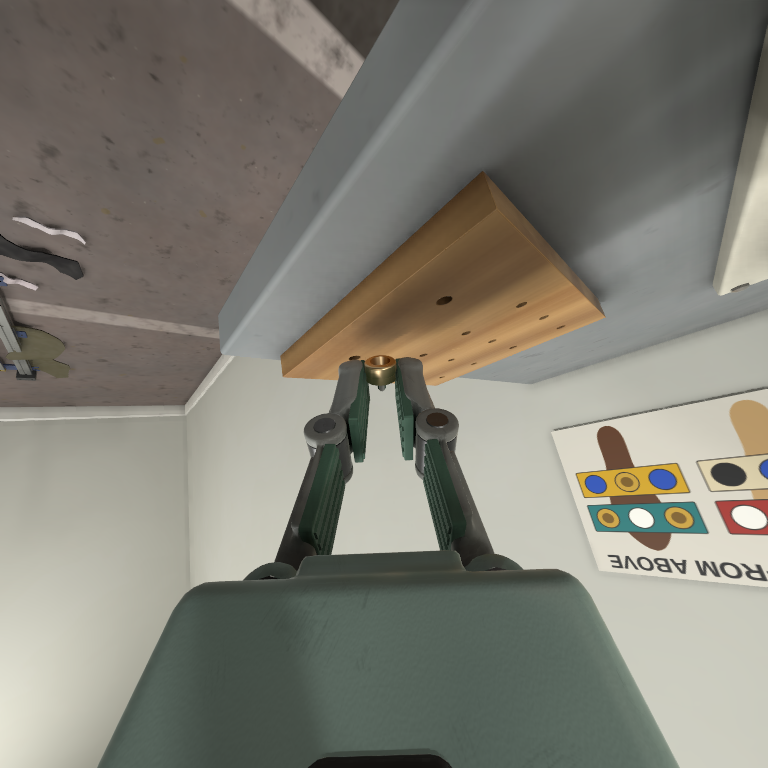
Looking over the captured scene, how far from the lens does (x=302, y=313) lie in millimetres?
155

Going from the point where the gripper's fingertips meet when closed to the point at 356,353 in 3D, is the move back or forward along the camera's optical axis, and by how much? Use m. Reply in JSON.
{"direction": "forward", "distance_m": 0.044}

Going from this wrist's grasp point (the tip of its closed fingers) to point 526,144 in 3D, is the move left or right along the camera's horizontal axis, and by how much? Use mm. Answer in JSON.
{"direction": "right", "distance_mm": 45}

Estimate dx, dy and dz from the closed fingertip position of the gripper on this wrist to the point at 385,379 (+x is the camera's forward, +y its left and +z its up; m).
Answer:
(-0.004, -0.002, 0.008)

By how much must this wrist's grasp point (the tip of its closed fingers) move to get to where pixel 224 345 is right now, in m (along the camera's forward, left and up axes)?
(0.039, 0.095, 0.029)

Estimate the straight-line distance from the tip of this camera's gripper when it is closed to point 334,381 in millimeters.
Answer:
890

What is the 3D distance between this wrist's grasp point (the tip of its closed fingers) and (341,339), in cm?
4.3

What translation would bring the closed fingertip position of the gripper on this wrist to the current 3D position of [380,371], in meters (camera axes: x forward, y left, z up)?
(-0.006, 0.001, 0.012)

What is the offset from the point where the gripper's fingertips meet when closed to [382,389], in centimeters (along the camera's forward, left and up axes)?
(0.5, 0.0, 0.3)

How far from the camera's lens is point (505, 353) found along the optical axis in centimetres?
24.7

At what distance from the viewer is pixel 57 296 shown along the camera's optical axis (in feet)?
3.896

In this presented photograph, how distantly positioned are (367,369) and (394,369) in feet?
0.041

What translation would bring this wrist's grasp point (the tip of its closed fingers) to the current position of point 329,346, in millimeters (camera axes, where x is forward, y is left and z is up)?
(26, 30, 27)

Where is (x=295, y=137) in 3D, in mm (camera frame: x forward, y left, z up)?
(808, 246, 685)

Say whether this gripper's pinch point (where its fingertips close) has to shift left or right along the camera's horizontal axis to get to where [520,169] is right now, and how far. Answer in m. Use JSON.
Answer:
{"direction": "right", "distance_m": 0.046}

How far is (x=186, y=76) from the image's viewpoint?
25.58 inches

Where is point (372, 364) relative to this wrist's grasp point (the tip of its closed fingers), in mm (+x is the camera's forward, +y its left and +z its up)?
(-4, 4, 15)

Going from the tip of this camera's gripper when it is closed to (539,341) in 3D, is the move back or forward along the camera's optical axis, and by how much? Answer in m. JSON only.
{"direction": "forward", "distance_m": 0.097}

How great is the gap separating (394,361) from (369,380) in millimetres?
15

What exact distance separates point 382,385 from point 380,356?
0.60 inches
